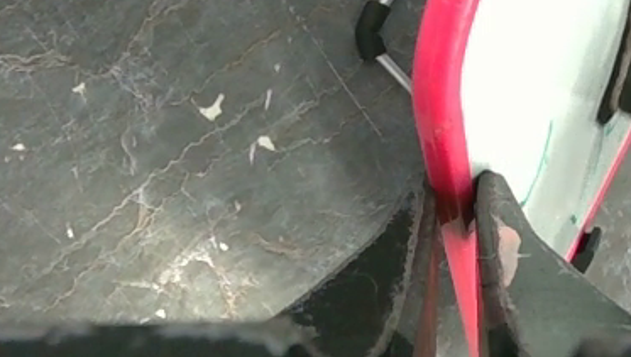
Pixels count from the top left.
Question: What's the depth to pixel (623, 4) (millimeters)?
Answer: The depth is 182 millimeters.

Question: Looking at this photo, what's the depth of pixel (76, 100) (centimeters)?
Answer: It's roughly 26.6 centimeters from the lens.

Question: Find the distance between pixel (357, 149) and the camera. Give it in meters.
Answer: It's 0.318 meters away.

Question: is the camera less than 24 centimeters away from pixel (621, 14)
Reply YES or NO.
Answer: YES

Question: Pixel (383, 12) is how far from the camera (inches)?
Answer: Maybe 12.5 inches.

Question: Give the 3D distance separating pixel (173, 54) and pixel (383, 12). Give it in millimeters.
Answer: I'd say 93 millimeters.

